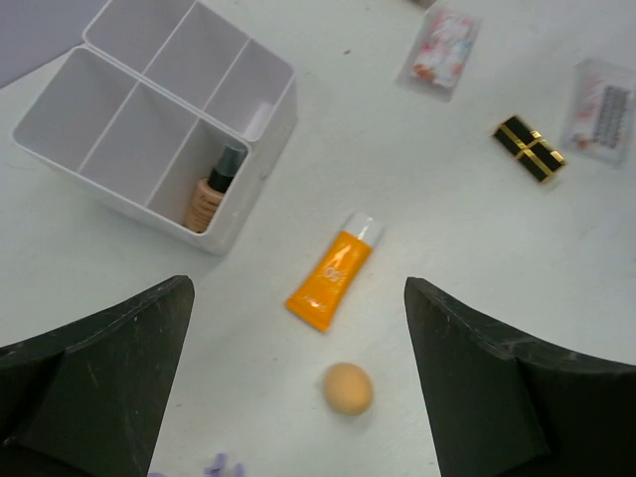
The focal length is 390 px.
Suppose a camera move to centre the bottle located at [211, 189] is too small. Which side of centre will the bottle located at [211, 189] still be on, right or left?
left

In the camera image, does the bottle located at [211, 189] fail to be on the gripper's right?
yes

